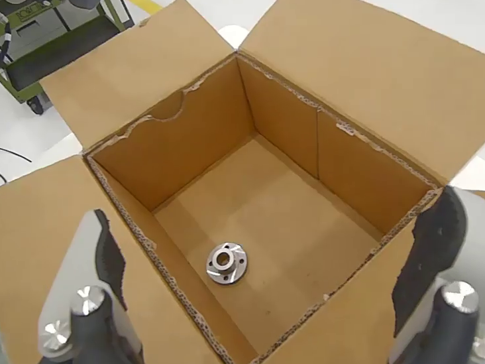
The breadth of the round metal flange near (228, 260) is about 5.5 centimetres.
The distance from the camera to the round metal flange near (228, 260) is 43.0 centimetres.
